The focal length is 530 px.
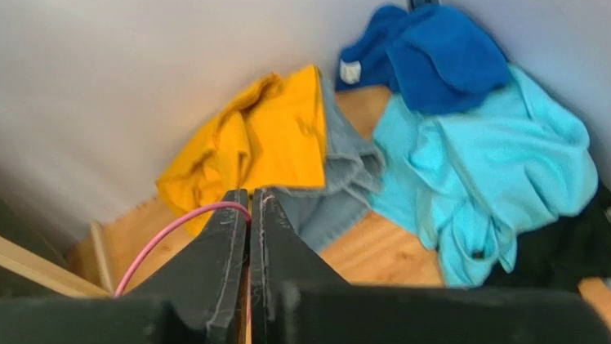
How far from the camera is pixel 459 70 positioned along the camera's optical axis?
0.564m

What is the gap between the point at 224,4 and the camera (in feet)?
1.853

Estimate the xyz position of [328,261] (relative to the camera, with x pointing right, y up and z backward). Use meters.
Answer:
(0.025, -0.103, -0.622)

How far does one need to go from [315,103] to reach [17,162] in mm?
358

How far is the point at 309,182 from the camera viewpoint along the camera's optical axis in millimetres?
510

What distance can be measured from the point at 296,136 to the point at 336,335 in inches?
19.63

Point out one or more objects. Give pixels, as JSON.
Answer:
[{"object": "pink cable", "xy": [203, 209]}]

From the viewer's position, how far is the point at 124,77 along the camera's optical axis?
57.4cm

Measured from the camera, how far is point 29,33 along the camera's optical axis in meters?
0.486

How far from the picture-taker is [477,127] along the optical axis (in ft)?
1.681

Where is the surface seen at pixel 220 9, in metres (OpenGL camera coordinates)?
(-0.094, 0.180, -0.567)

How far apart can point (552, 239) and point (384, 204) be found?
0.571 ft

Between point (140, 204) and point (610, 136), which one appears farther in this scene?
point (140, 204)

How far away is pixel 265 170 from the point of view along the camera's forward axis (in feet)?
1.680

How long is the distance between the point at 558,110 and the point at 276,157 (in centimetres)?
26.7

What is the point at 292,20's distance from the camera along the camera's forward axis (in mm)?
625

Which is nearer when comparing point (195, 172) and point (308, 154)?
point (308, 154)

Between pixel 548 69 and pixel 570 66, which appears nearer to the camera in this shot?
pixel 570 66
